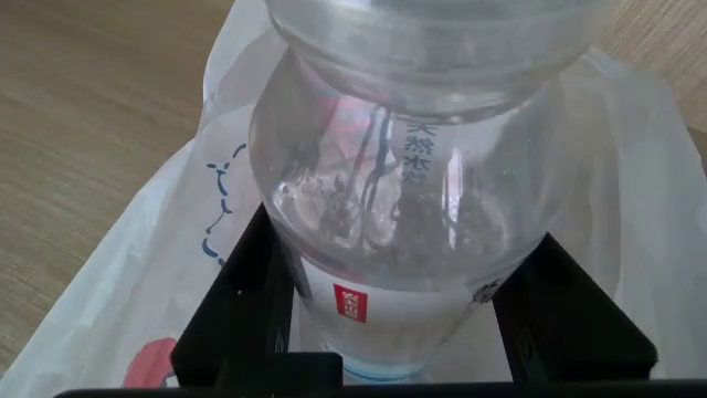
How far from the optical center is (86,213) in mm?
231

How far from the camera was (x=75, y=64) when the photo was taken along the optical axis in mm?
292

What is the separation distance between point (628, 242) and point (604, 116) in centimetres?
9.8

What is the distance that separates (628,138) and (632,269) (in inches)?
4.15

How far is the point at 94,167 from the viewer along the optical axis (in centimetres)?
24.8

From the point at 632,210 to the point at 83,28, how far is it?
1.529ft

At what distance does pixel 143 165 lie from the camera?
25.2 centimetres

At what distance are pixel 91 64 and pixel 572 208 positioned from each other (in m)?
0.389

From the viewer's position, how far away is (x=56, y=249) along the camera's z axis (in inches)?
8.61

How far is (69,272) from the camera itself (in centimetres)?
21.2

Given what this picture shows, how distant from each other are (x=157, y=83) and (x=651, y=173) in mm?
389

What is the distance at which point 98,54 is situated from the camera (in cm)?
30.0

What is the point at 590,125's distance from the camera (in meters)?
0.280

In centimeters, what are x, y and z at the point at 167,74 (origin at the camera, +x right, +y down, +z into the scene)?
(-15.2, -10.1, 29.6)

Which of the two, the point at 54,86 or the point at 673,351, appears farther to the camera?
the point at 54,86

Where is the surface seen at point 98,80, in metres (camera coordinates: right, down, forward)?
(-0.202, -0.094, 0.286)

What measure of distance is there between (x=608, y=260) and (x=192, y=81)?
1.096 ft

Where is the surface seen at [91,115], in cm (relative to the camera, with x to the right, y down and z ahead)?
(-19.6, -6.1, 26.9)

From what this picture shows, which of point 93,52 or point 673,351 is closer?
point 673,351

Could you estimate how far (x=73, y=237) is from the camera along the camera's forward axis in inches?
8.77
